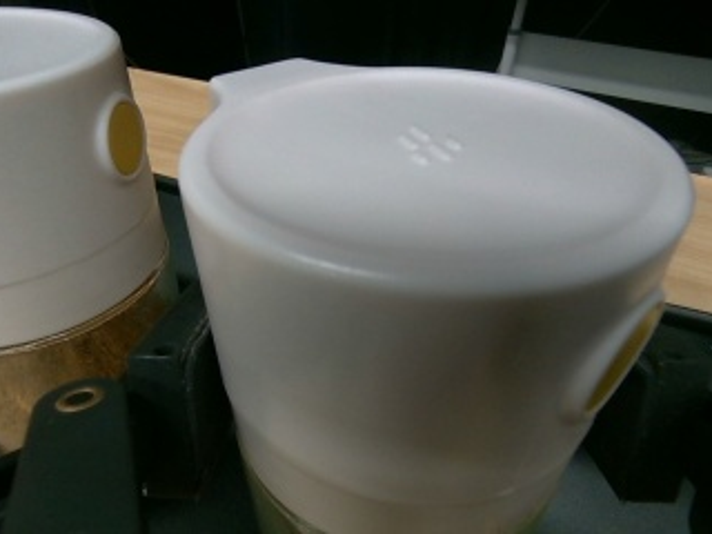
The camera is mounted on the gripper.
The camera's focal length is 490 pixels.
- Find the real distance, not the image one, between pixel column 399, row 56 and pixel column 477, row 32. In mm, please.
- 349 millimeters
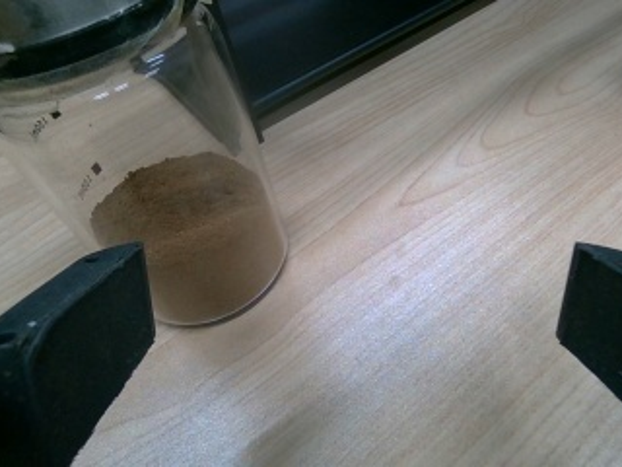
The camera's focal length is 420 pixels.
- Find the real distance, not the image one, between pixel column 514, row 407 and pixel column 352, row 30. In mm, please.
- 205 millimeters
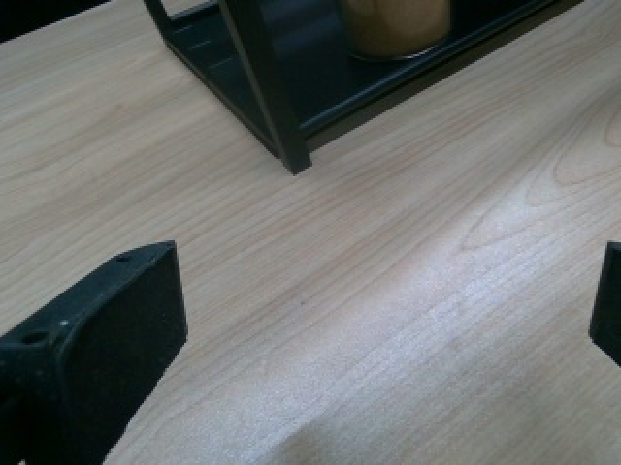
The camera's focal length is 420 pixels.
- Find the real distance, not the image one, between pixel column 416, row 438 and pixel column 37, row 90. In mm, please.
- 324 millimeters
